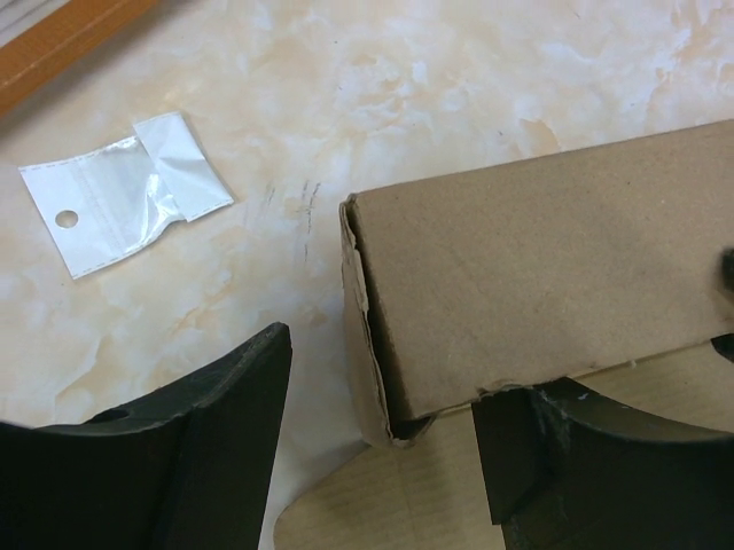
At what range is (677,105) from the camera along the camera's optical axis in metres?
0.220

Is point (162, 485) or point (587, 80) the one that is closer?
point (162, 485)

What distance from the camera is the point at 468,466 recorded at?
166mm

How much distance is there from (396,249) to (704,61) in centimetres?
23.9

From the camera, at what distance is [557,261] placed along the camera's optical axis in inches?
3.83

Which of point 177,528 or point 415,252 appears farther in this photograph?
point 415,252

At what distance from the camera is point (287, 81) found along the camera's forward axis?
0.210 meters

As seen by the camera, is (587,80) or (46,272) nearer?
(46,272)

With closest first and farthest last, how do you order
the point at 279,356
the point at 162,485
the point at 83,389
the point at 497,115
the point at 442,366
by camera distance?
the point at 162,485 < the point at 442,366 < the point at 279,356 < the point at 83,389 < the point at 497,115

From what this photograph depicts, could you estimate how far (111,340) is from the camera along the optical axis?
0.173m

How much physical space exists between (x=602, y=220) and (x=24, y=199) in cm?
21.7

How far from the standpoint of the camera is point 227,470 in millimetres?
89

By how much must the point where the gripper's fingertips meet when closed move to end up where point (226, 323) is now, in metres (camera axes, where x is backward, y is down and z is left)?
(-0.028, 0.000, 0.059)

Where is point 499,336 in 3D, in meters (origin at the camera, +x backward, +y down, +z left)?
(-0.092, 0.013, -0.026)

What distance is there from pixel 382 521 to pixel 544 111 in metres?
0.193

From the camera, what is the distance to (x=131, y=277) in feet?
0.590

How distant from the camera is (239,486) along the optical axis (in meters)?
0.095

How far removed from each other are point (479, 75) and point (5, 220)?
0.221 m

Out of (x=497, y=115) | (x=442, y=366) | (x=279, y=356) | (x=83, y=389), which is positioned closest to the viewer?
(x=442, y=366)

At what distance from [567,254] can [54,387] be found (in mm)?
182

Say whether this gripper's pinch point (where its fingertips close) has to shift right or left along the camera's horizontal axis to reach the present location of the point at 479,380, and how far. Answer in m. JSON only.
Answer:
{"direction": "right", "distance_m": 0.021}

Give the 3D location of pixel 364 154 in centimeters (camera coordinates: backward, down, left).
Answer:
(-20.2, -5.5, 0.4)

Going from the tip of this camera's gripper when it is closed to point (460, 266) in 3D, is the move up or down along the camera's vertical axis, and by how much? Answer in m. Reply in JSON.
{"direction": "up", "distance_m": 0.021}

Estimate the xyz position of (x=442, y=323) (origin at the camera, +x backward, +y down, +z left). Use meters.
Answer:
(-0.092, 0.010, -0.014)

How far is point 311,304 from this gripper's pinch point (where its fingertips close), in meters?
0.042

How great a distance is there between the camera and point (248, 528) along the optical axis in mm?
102

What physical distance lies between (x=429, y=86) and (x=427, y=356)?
0.165 meters
